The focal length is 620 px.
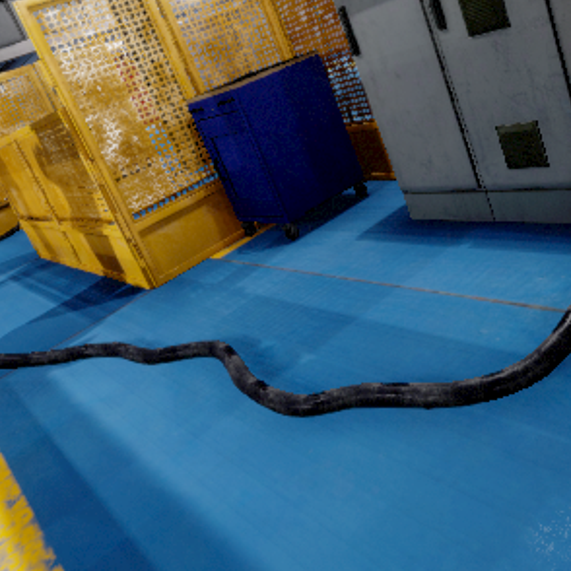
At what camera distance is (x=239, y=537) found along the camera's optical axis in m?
2.10

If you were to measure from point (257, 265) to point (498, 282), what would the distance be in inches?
80.5

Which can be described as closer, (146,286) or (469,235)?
(469,235)

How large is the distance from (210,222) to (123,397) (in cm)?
210

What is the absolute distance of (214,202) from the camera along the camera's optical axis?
17.0 feet

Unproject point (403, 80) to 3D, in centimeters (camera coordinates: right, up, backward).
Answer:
(69, 119, -344)

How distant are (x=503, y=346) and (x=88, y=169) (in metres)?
3.42

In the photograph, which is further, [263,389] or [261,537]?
[263,389]

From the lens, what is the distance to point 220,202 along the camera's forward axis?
5211 millimetres

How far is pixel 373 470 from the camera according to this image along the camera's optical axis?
6.89 ft

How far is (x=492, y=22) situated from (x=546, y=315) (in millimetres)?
1396

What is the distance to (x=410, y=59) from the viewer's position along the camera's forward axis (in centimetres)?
331

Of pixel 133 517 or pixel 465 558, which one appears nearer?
pixel 465 558

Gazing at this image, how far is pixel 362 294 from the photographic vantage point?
3356mm

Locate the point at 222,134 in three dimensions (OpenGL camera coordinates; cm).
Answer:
(-47, 116, -470)

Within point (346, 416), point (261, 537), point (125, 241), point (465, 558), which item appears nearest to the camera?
point (465, 558)

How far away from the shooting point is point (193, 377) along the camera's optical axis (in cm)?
328

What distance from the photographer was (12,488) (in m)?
3.02

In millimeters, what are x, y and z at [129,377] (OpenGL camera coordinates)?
(-850, -490, -3616)

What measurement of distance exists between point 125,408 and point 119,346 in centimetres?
70

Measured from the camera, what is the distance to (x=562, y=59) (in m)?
2.62

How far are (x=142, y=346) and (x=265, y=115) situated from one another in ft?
5.86

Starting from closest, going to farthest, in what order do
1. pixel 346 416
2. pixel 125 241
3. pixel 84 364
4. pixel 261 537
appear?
pixel 261 537 → pixel 346 416 → pixel 84 364 → pixel 125 241
